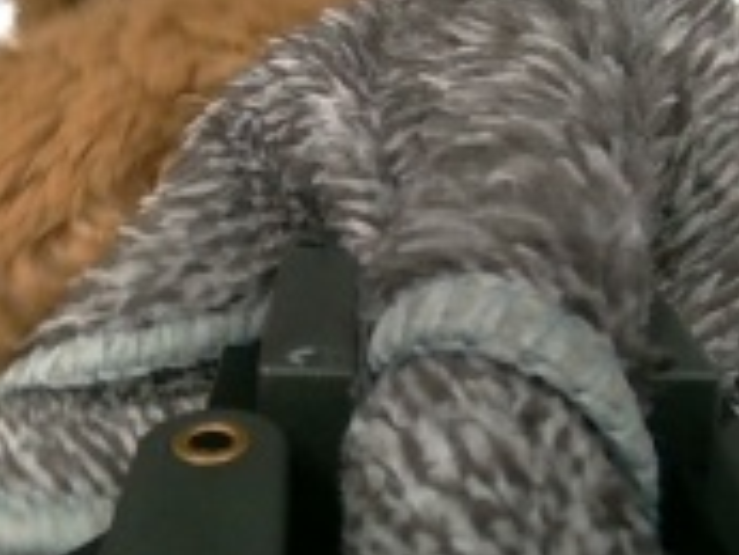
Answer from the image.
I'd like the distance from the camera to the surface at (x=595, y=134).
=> 8.8cm.
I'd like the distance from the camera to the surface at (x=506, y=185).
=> 8.4cm.
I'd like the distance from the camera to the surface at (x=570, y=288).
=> 7.8cm.
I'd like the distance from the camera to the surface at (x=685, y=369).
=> 8.0cm.
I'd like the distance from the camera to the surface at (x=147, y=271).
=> 9.6cm.
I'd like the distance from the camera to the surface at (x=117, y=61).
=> 15.4cm.
